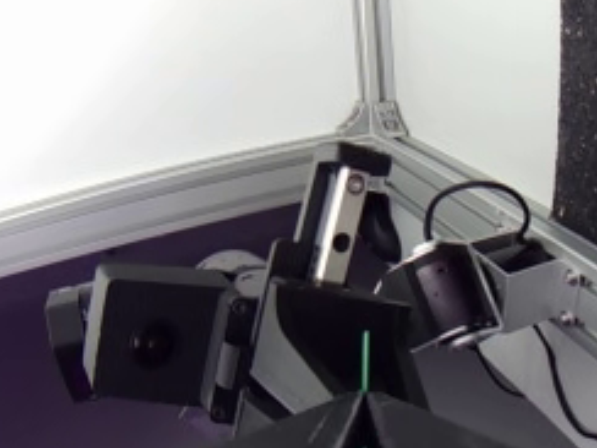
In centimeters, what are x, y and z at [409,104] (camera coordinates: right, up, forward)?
(14.3, 15.9, 71.0)

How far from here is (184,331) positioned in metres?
0.193

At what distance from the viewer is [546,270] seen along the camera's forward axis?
411mm

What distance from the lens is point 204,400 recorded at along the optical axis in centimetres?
19.4

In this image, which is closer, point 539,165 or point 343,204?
point 343,204

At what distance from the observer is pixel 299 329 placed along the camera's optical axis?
0.163 metres

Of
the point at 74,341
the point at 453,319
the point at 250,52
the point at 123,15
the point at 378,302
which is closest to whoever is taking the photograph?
the point at 378,302

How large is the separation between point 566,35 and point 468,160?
0.768 feet

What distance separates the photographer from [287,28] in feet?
2.350

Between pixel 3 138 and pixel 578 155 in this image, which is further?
pixel 3 138

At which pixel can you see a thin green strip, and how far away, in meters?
(365, 353), 0.158 meters

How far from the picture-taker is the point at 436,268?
0.398 metres

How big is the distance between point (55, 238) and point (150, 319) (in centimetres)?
56.4

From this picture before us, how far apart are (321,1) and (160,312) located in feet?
2.051

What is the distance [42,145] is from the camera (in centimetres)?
67.7

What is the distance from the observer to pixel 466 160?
0.605 m

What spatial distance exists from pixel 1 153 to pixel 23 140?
0.035m

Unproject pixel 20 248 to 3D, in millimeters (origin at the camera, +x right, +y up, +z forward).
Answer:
(-370, -27, 675)
